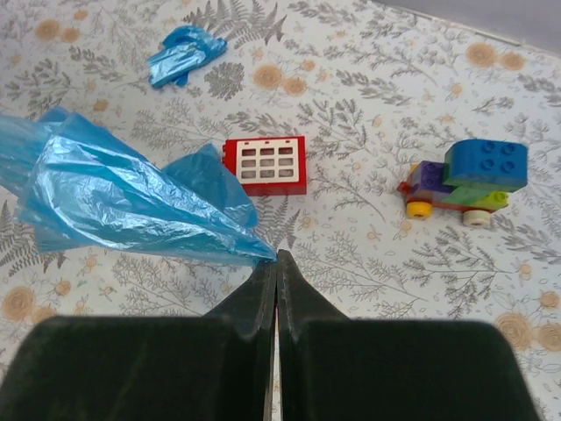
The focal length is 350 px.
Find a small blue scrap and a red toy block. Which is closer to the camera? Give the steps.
Small blue scrap: pixel (189, 47), depth ≈ 46.8 cm
Red toy block: pixel (267, 166), depth ≈ 40.4 cm
Compare the depths: 40.4 < 46.8
Answer: red toy block
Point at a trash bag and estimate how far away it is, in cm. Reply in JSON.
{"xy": [90, 192], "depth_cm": 12.5}
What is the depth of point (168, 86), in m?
0.483
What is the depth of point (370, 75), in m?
0.466
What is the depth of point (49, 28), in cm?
52.8
